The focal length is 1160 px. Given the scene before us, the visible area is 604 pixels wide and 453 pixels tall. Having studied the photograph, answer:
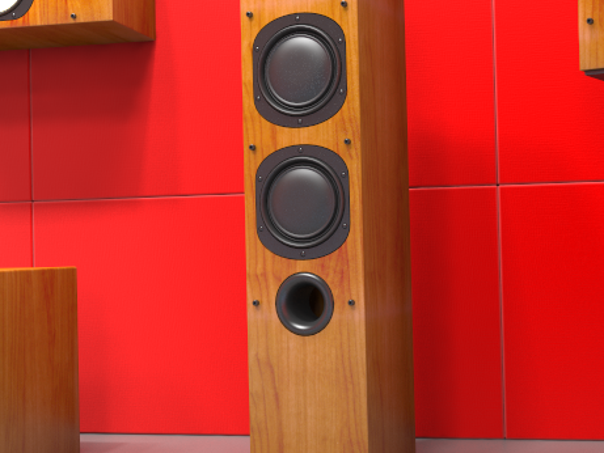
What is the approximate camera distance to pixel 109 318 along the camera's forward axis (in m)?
2.48

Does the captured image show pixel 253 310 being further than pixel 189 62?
No

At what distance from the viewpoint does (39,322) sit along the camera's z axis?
6.75 feet

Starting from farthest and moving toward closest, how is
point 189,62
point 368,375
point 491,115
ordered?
point 189,62
point 491,115
point 368,375

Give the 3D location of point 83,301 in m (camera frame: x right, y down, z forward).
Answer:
(-0.47, 0.16, 2.49)

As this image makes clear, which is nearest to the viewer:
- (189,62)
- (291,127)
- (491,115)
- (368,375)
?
(368,375)

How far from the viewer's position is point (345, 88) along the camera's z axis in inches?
71.1

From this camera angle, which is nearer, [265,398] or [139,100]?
[265,398]

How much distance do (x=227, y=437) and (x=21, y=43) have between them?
0.93m

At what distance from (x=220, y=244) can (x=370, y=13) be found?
737mm

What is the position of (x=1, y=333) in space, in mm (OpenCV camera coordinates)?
(-494, 176, 1924)

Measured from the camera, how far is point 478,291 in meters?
2.29

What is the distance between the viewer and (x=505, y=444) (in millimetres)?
2221

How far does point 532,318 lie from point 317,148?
2.24 ft

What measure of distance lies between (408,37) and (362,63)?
545mm

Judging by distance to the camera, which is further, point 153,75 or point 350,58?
point 153,75

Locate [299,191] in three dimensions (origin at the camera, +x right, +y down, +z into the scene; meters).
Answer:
(0.00, -0.05, 1.83)

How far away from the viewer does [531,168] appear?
2267 mm

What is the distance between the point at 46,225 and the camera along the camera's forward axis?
251 cm

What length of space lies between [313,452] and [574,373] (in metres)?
0.66

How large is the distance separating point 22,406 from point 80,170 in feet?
2.18

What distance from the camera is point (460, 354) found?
7.54 feet

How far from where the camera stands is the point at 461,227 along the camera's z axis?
230 cm
